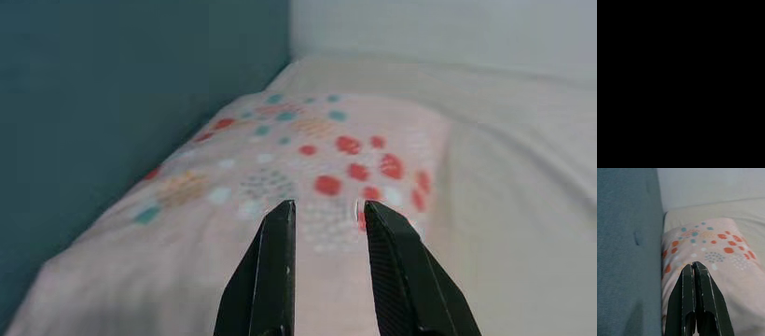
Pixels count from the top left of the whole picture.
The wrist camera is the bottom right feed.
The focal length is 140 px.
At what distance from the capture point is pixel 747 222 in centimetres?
76.1

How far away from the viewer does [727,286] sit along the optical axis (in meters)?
0.357

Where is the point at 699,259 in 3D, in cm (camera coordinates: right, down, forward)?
(5.7, 2.4, 42.8)

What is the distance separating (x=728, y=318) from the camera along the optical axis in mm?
64

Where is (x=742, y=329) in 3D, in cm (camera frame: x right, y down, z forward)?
(12.7, 16.2, 29.1)

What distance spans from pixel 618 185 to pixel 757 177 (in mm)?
929

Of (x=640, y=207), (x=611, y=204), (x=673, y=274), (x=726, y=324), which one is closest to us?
(x=726, y=324)

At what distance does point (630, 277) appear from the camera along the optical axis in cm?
20.4

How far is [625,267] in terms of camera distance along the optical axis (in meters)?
0.190

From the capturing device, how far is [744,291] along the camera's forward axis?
0.347m

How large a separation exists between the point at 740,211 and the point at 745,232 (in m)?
0.186

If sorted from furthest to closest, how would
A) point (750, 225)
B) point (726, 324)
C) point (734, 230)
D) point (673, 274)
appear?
point (750, 225)
point (734, 230)
point (673, 274)
point (726, 324)

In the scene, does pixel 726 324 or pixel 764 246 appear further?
pixel 764 246

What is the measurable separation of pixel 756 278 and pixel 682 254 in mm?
226

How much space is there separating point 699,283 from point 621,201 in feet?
0.576

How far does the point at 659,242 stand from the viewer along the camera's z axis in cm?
54.0

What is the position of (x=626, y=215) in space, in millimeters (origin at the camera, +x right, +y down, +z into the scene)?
(-81, -54, 215)

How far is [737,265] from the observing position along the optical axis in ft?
1.332

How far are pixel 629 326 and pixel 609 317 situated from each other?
0.156ft

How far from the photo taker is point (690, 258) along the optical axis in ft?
1.441

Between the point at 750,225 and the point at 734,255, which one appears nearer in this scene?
the point at 734,255

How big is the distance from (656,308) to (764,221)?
725mm

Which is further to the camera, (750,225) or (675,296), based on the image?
(750,225)
